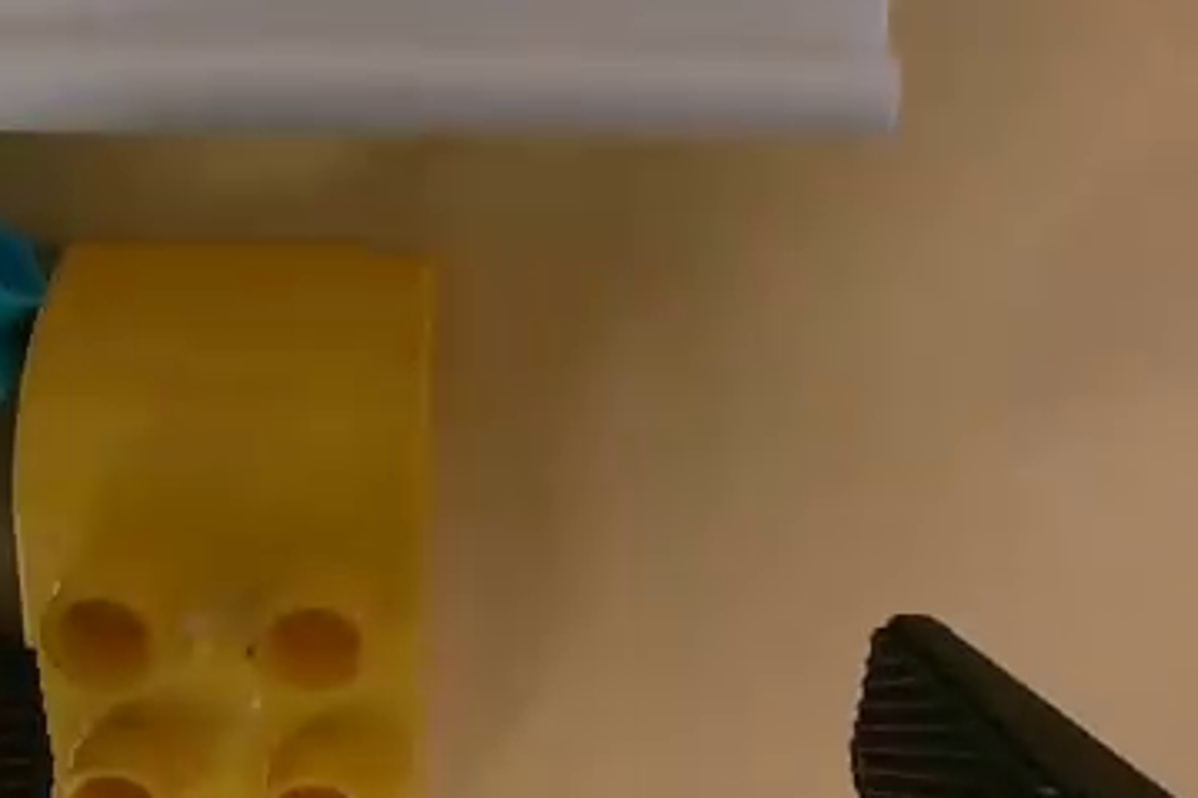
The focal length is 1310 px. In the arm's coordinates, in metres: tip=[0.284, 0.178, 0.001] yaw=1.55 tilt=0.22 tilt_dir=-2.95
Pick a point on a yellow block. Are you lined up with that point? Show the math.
Yellow block: pixel (225, 399)
Going straight down, the gripper lands at: (468, 524)
Gap right in the picture ≈ -0.018 m
Gap up in the picture ≈ 0.020 m
Picture right, in the arm's axes = (cos(yaw), sin(yaw)) = (cos(1.55), sin(1.55)) = (0.021, 1.000)
Picture up, in the arm's axes = (-sin(yaw), cos(yaw)) = (-1.000, 0.021)
Move = gap right × picture right + gap up × picture up = -0.018 × (0.021, 1.000) + 0.020 × (-1.000, 0.021) = (-0.020, -0.018) m
Goal = tip + move = (0.284, 0.178) + (-0.020, -0.018) = (0.264, 0.160) m
Distance to move = √((-0.020)² + (-0.018)²) = 0.027 m
Lined up (within 0.02 m)? 0.027 ≥ 0.02, so no
